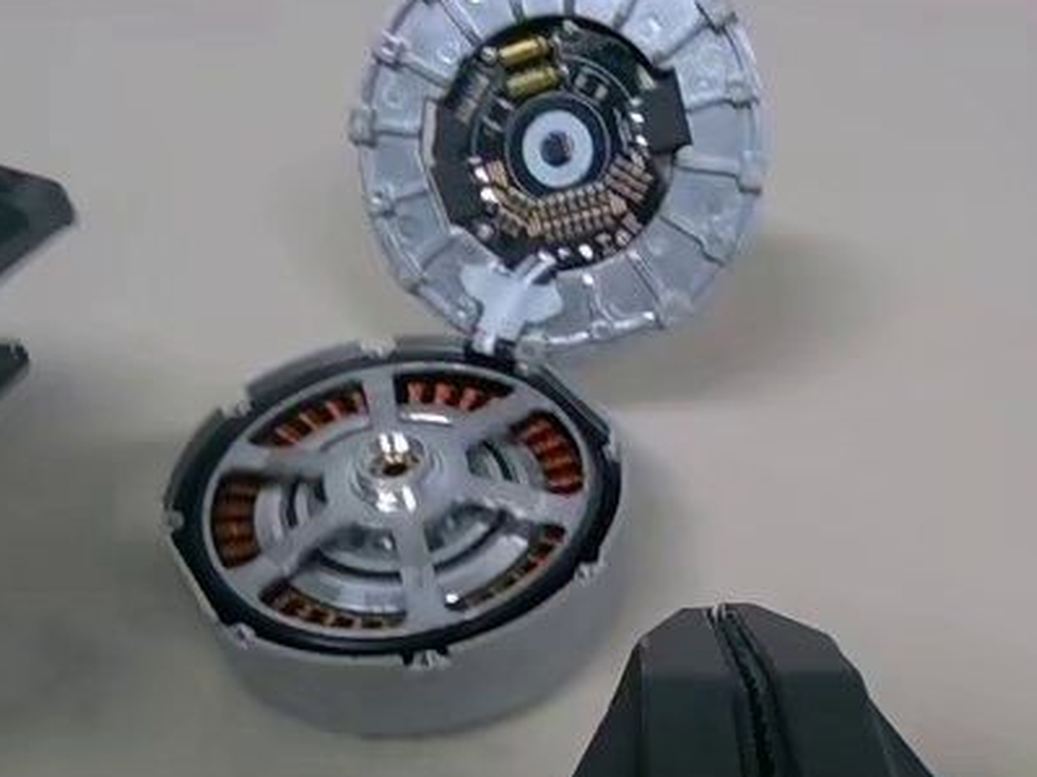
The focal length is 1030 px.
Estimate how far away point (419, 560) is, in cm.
19.8
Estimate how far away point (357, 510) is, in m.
0.206
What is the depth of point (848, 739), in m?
0.071
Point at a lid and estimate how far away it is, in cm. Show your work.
Pixel: (562, 133)
Edges: (364, 184), (758, 79)
Size in the image = √((758 − 364)² + (184 − 79)²) = 408 px
Actual size ≈ 8.9 cm
Depth = focal length × actual size / size in the image = 1030 × 8.9 / 408 = 22.5 cm
